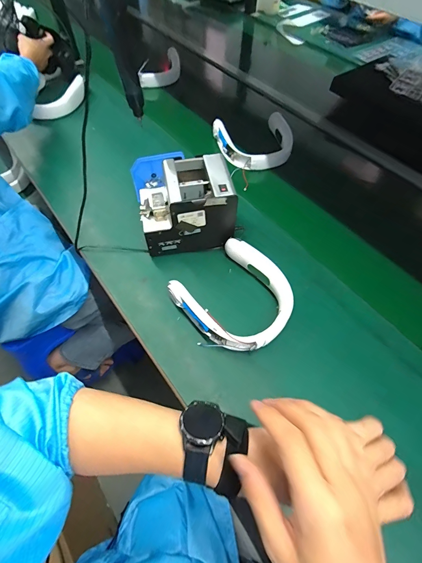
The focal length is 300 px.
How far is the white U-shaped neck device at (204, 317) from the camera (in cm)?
55.1
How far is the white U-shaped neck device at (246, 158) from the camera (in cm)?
84.4
